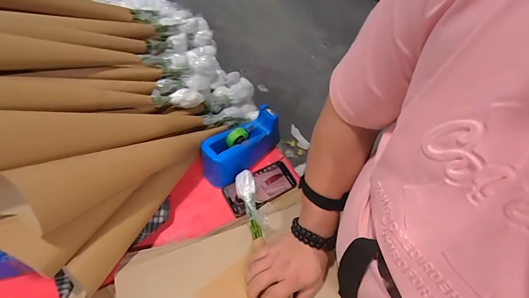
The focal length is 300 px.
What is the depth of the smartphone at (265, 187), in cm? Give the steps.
Edge pixels: (228, 205), (290, 172)
Real span across the line of sight ≈ 15.9 cm
Apparent span = √((290 − 228)² + (205 − 172)²) = 70 px
Depth = focal length × real span / apparent span = 300 × 15.9 / 70 = 68.1 cm
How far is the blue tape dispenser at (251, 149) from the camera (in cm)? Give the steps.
Edge pixels: (203, 171), (278, 125)
Real span across the line of sight ≈ 20.2 cm
Apparent span = √((278 − 203)² + (171 − 125)²) = 88 px
Depth = focal length × real span / apparent span = 300 × 20.2 / 88 = 68.9 cm
